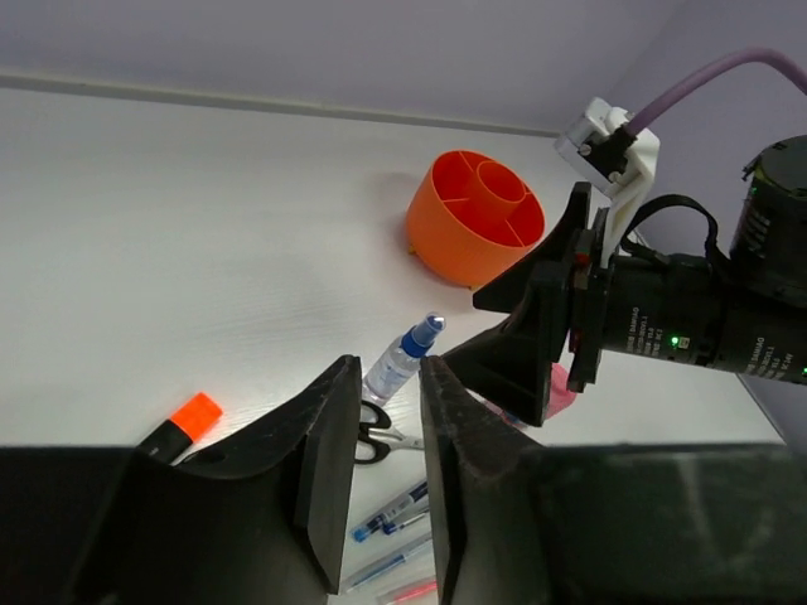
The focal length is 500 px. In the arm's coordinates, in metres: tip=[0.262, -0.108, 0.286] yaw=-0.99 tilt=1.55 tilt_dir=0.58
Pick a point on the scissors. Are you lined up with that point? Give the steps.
Scissors: at (380, 435)
Spot straight below the gripper: (247, 550)
Gap right in the image ≈ 0.097 m
Gap up in the image ≈ 0.104 m
Image right, in the arm's axes = (cos(yaw), sin(yaw)) = (cos(-0.99), sin(-0.99)) = (0.549, -0.836)
Image up, in the arm's axes = (-sin(yaw), cos(yaw)) = (0.836, 0.549)
Move = gap right * image right + gap up * image up = 0.097 * (0.549, -0.836) + 0.104 * (0.836, 0.549) = (0.140, -0.024) m
Target = tip + move = (0.262, -0.108) + (0.140, -0.024) = (0.402, -0.132) m
Length of the move = sqrt(0.140^2 + (-0.024)^2) = 0.142 m
Lined up (within 0.02 m)? 0.142 >= 0.02, so no
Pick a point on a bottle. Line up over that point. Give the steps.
Bottle: at (396, 366)
Spot straight below the gripper: (247, 550)
Gap right in the image ≈ 0.085 m
Gap up in the image ≈ 0.137 m
Image right, in the arm's axes = (cos(yaw), sin(yaw)) = (cos(-0.99), sin(-0.99)) = (0.549, -0.836)
Image up, in the arm's axes = (-sin(yaw), cos(yaw)) = (0.836, 0.549)
Move = gap right * image right + gap up * image up = 0.085 * (0.549, -0.836) + 0.137 * (0.836, 0.549) = (0.161, 0.004) m
Target = tip + move = (0.262, -0.108) + (0.161, 0.004) = (0.423, -0.104) m
Length of the move = sqrt(0.161^2 + 0.004^2) = 0.161 m
Already lined up (within 0.02 m)? 0.161 >= 0.02, so no
